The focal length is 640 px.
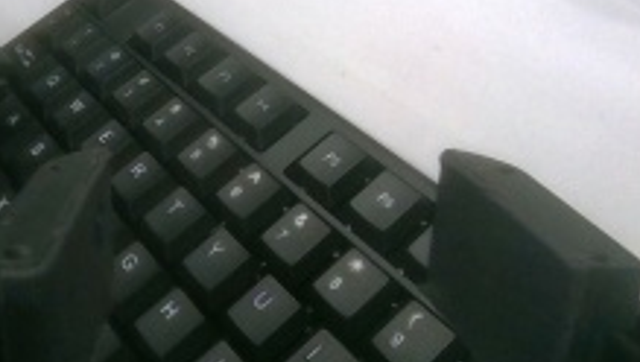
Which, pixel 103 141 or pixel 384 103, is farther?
pixel 384 103

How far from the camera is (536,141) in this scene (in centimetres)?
20.0

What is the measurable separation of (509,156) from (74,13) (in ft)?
0.530

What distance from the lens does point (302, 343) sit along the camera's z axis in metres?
0.149

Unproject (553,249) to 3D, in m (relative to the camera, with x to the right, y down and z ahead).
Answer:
(0.026, 0.008, 0.078)

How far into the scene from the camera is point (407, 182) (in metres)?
0.171

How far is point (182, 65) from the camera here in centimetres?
20.2

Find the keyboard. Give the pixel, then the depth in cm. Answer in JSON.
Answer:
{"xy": [211, 164], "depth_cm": 17.9}

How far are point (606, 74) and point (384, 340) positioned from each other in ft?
0.393

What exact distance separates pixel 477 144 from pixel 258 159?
67mm

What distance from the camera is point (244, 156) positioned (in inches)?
7.09

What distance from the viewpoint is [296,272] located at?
0.520ft

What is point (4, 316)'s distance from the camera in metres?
0.062

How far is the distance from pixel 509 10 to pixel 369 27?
1.88 inches

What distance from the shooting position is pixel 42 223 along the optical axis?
0.234 ft

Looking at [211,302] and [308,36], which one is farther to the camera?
[308,36]

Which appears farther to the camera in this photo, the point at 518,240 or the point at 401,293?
the point at 401,293

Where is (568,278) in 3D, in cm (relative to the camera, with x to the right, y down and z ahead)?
(2.7, 1.1, 7.5)
